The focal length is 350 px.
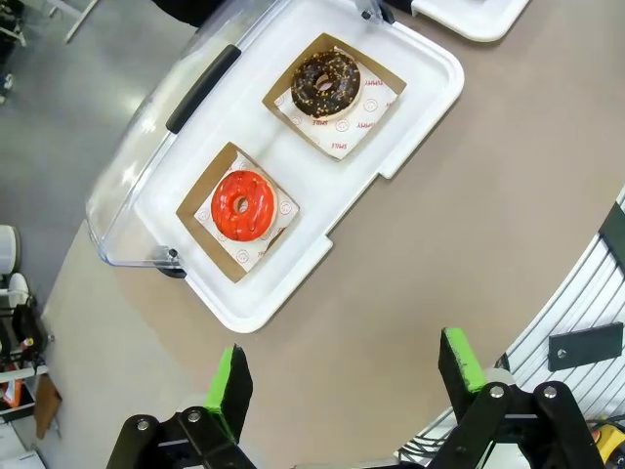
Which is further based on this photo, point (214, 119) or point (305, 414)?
point (214, 119)

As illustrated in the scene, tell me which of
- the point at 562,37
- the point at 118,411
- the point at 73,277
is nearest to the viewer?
the point at 562,37

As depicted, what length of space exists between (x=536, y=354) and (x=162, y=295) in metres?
0.607

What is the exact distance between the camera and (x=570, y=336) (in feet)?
1.464

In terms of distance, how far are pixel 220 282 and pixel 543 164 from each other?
0.451m

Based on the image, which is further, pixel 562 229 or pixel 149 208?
pixel 149 208

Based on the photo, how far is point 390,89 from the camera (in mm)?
418

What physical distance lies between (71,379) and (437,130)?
7.923 feet

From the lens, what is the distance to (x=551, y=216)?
14.12 inches

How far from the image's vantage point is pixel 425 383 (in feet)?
1.304

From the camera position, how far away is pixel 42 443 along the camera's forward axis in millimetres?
1975

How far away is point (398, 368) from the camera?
40.9 cm

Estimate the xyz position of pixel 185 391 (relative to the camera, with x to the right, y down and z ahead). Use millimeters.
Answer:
(-592, 712, 1488)

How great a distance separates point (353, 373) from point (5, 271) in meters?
2.876

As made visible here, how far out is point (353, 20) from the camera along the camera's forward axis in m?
0.436

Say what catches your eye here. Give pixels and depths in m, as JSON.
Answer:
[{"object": "red donut", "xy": [242, 204], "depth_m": 0.452}, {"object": "chocolate donut", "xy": [327, 85], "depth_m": 0.431}]

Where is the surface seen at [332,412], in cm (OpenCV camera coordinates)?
(2.8, 22.9, 43.1)

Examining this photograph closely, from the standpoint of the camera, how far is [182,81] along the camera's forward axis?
312 millimetres
